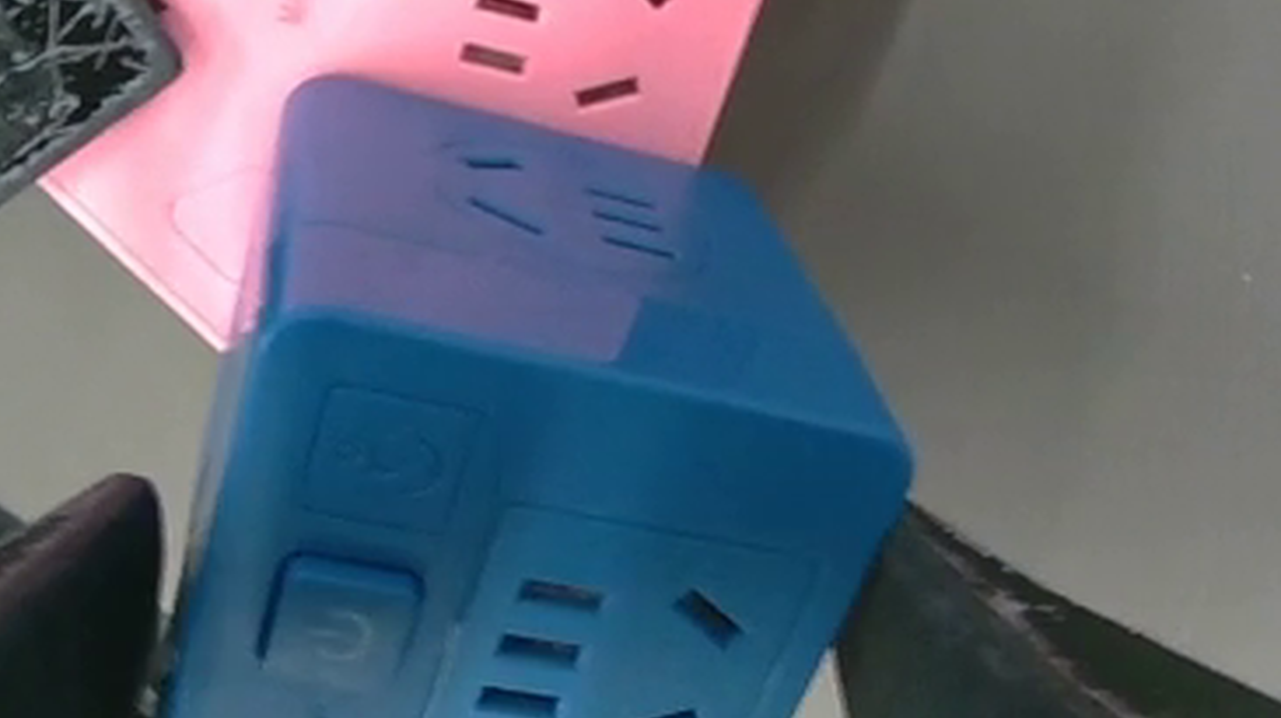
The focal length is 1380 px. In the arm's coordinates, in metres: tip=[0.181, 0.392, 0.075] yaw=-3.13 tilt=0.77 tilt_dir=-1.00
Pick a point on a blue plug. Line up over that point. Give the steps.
Blue plug: at (551, 481)
Going straight down, the gripper lands at: (490, 502)
Error right in the picture ≈ 0.019 m
Error up in the picture ≈ 0.015 m
Picture right, in the arm's axes = (cos(yaw), sin(yaw)) = (cos(-3.13), sin(-3.13)) = (-1.000, -0.012)
Picture up, in the arm's axes = (-sin(yaw), cos(yaw)) = (0.012, -1.000)
Move = error right * picture right + error up * picture up = 0.019 * (-1.000, -0.012) + 0.015 * (0.012, -1.000) = (-0.019, -0.015) m
Goal = tip + move = (0.181, 0.392) + (-0.019, -0.015) = (0.162, 0.377) m
Distance to move = sqrt((-0.019)^2 + (-0.015)^2) = 0.024 m
Already lined up (within 0.02 m)? 0.024 >= 0.02, so no
